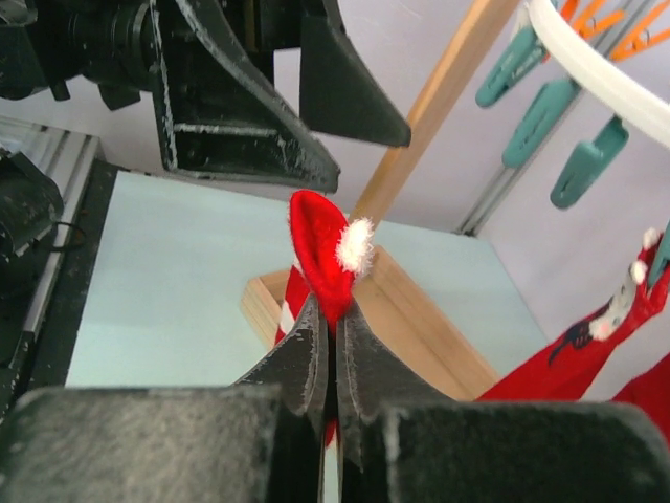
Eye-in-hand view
Distance from camera: which is greater, pixel (63, 218) or pixel (151, 158)? Reply in plain English.
=> The more distant is pixel (151, 158).
Distance of pixel (182, 88) from the lens? Roughly is fine. Reply in plain English.
=> It's about 8 inches away.
Range to pixel (579, 343)? Roughly is fine. Reply in plain English.
=> About 11 inches from the camera.
what depth is pixel (426, 178) at
Roughly is fine. Reply in plain English.
=> Its depth is about 35 inches.
Does the camera see pixel (509, 128) at a greater distance than pixel (325, 259)? Yes or no?
=> yes
